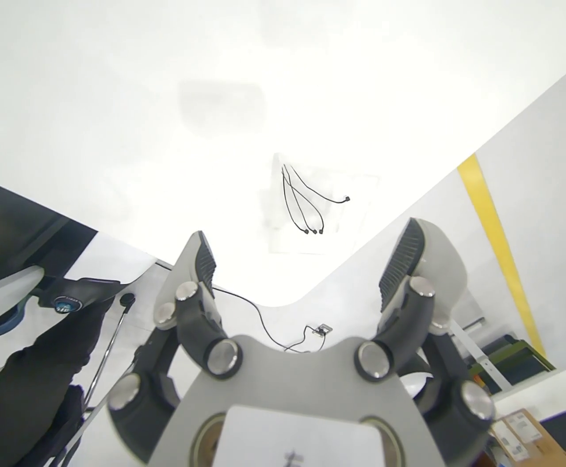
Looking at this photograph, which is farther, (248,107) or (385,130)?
(385,130)

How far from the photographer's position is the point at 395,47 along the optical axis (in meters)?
0.170

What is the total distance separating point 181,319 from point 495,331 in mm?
2838

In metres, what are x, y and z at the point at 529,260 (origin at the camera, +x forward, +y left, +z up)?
(1.459, -1.703, -0.314)

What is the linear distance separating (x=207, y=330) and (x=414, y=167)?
0.249 metres

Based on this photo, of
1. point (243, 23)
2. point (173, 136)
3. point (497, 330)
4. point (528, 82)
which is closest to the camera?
point (243, 23)

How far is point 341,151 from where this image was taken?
20.5 centimetres

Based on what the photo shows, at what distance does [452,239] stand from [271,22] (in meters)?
1.491

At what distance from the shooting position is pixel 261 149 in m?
0.191

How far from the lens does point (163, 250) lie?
224 mm

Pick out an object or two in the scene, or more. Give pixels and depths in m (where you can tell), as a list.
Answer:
- cardboard box (517, 434): 1.023 m
- zip ties (301, 199)
- thin black cable (261, 322)

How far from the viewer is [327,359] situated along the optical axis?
0.189ft

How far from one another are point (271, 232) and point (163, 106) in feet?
0.504

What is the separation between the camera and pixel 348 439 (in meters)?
0.042

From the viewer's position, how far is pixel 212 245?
0.231 m

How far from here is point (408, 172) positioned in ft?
0.751

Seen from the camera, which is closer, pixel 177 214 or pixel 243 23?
pixel 243 23

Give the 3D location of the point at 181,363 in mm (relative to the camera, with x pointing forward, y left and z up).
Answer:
(1413, 850, -1042)
